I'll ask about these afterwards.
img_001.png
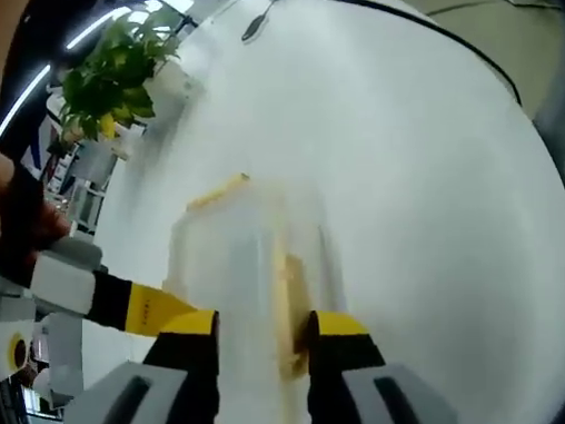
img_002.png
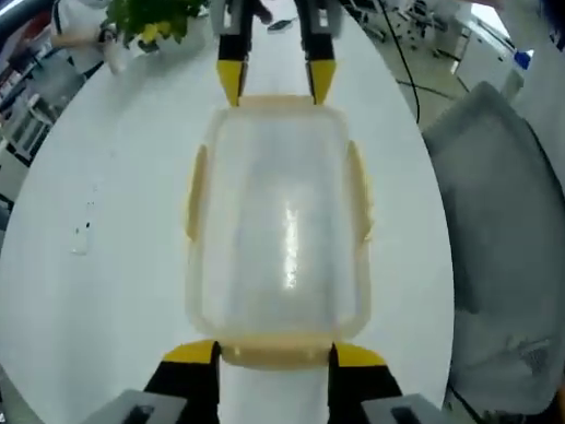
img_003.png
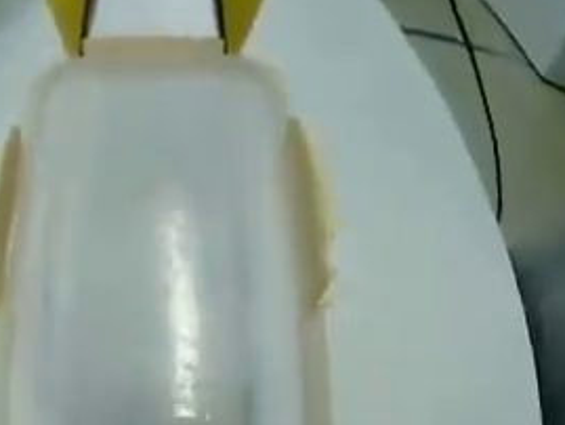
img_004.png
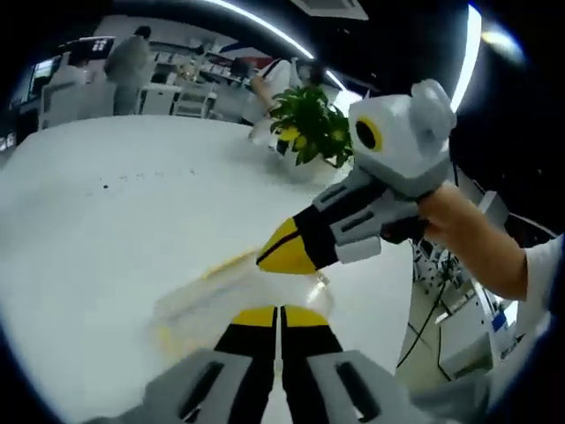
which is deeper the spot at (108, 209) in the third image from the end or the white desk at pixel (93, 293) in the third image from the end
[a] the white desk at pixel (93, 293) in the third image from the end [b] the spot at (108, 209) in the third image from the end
[b] the spot at (108, 209) in the third image from the end
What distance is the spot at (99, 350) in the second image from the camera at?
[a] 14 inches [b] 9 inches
[b] 9 inches
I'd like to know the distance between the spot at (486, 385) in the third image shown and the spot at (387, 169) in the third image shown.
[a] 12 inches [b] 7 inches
[b] 7 inches
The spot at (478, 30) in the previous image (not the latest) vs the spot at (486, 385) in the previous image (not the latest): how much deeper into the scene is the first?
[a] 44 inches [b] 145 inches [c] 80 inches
[c] 80 inches
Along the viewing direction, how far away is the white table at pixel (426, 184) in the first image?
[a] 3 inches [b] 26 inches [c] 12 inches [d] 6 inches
[d] 6 inches
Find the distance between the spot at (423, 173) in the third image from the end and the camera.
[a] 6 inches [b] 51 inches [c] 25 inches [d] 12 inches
[d] 12 inches
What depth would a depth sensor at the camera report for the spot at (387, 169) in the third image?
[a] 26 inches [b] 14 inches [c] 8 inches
[b] 14 inches
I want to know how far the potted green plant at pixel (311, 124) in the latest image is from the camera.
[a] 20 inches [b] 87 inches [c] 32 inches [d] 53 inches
[a] 20 inches
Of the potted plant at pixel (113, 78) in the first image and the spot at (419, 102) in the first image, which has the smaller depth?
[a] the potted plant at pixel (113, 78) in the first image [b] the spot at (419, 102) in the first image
[b] the spot at (419, 102) in the first image
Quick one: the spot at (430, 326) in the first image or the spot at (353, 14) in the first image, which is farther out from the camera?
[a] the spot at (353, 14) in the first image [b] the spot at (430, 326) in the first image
[a] the spot at (353, 14) in the first image
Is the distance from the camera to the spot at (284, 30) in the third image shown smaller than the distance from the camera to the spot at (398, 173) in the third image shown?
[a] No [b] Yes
[a] No
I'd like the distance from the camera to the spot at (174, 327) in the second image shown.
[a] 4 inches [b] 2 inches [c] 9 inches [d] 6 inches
[c] 9 inches
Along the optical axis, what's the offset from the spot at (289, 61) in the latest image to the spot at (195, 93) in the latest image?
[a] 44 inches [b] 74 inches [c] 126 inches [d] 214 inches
[a] 44 inches
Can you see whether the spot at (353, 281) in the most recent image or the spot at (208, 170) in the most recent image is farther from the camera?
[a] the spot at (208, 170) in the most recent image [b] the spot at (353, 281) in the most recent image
[a] the spot at (208, 170) in the most recent image
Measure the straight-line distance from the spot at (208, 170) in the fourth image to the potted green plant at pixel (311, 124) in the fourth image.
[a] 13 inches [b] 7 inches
[a] 13 inches
